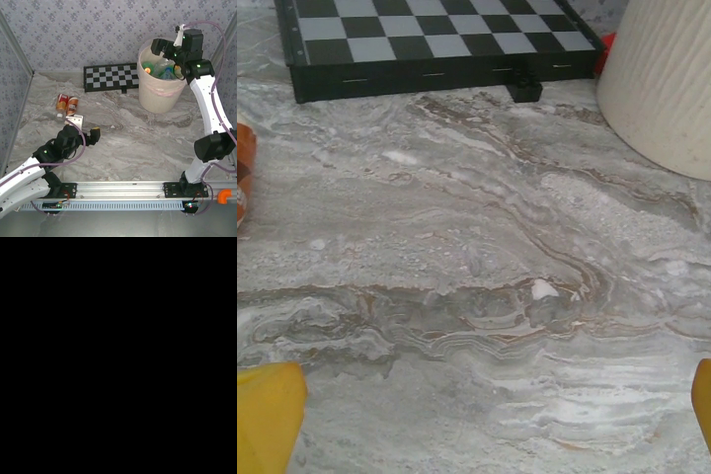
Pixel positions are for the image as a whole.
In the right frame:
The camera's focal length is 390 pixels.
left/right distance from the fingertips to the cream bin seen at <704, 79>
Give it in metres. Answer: 0.183 m right
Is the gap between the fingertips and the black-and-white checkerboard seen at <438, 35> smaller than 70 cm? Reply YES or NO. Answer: YES
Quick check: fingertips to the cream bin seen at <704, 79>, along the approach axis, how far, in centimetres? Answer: around 29.8 cm
